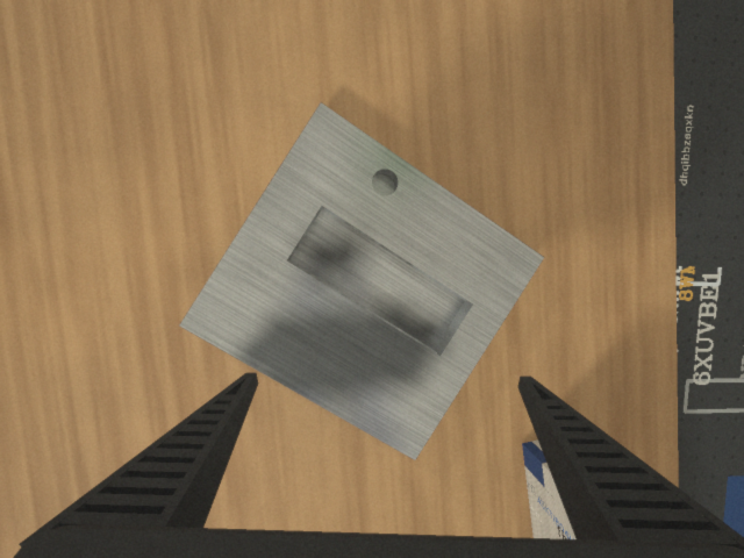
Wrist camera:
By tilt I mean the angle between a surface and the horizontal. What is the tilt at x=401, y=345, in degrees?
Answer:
0
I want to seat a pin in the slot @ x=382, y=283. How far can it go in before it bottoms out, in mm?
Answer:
11
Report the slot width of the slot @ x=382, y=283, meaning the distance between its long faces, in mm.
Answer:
29
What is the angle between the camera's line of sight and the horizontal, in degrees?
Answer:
83
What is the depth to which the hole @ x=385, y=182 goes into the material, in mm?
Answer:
10
